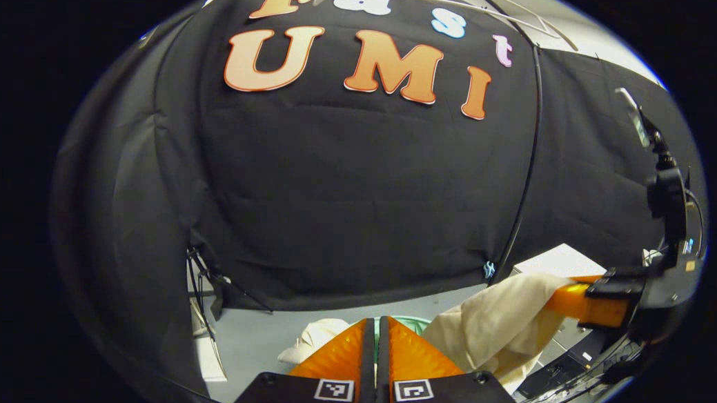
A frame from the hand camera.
<question>How far does the point at column 392, row 365 lie from the point of view of this shot? A rough figure will do.</question>
<answer>3in</answer>
<question>Tell me the distance from the viewpoint to the point at column 400, row 76. A rough figure will do.</question>
<answer>23in</answer>
<question>The point at column 496, row 216 or the point at column 232, row 357, farther from camera?</question>
<answer>the point at column 496, row 216</answer>
<question>What distance separates the point at column 232, row 357 from the point at column 400, row 76? A rough figure will do.</question>
<answer>52in</answer>
